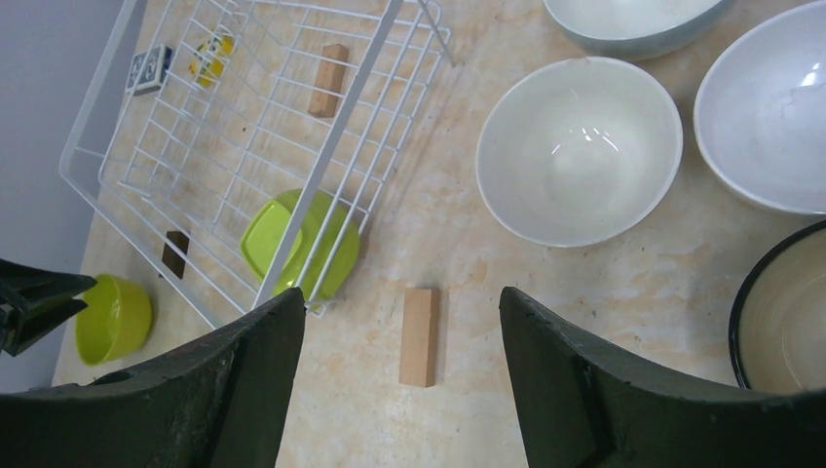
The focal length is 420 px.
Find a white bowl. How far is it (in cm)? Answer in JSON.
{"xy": [581, 146], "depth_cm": 30.6}
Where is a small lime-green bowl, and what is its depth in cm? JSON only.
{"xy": [98, 338], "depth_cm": 54.2}
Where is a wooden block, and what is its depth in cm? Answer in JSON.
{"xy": [420, 321], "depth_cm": 33.2}
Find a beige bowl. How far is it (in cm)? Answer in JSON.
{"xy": [778, 312], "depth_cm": 21.1}
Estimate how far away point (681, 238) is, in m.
0.265
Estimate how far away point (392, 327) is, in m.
0.360
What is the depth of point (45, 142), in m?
0.662
